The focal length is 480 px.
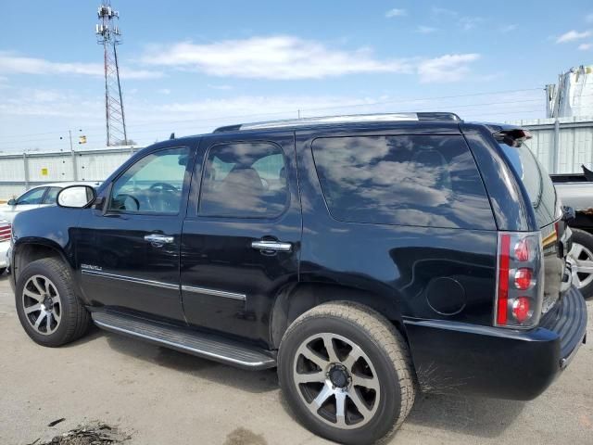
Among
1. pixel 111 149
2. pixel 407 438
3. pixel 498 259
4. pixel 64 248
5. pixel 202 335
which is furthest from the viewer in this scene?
pixel 111 149

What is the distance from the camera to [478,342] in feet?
7.97

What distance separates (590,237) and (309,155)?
4.06 metres

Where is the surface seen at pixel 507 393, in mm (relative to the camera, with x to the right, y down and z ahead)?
(1093, 887, 2486)

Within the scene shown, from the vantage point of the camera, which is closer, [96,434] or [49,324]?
[96,434]

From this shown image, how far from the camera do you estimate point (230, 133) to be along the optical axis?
3.48 m

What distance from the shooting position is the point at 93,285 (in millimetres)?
4020

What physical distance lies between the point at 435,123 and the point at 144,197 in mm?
2372

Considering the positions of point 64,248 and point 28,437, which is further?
point 64,248

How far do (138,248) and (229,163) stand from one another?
977 mm

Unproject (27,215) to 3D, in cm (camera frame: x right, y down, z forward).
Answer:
(-251, -6, 447)

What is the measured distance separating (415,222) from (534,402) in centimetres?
172

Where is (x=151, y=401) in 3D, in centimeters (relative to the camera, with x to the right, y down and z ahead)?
(-103, 128, 342)

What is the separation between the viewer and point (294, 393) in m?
2.94

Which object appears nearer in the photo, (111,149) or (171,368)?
(171,368)

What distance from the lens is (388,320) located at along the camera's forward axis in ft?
9.02

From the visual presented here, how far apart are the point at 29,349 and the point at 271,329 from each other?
9.03ft

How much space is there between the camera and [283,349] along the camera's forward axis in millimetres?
2947

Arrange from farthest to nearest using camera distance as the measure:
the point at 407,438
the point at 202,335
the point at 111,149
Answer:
the point at 111,149, the point at 202,335, the point at 407,438

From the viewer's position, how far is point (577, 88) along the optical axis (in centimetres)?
1661

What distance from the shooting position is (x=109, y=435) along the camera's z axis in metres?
2.98

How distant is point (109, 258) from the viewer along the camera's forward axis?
3855 millimetres

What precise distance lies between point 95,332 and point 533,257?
13.8 feet
